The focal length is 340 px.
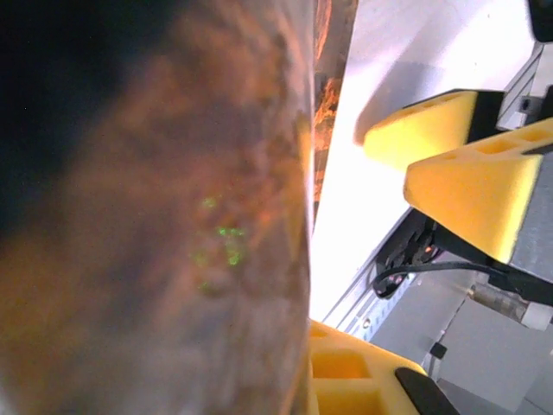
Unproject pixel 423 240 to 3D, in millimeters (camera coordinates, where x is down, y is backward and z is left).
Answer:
(33, -335, -145)

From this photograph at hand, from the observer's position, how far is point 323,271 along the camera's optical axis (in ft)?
0.74

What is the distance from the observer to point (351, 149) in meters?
0.19

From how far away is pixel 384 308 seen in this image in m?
0.35

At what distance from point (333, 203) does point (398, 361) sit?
0.14 m

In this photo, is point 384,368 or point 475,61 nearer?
point 384,368

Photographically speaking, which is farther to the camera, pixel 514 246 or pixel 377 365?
pixel 514 246

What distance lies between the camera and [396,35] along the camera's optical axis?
0.598 feet

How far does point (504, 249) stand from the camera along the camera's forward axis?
0.10 m

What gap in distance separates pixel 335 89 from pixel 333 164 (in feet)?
0.14

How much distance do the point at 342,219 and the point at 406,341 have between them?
388 millimetres

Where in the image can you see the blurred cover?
(155, 225)

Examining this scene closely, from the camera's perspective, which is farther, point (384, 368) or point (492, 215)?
point (492, 215)

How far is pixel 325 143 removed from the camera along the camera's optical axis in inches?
6.72

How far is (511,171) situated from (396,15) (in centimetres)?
11.8

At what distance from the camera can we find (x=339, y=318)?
274mm

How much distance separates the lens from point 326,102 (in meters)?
0.16

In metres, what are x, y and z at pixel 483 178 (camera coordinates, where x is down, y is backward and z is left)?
(-0.009, -0.104, -0.064)
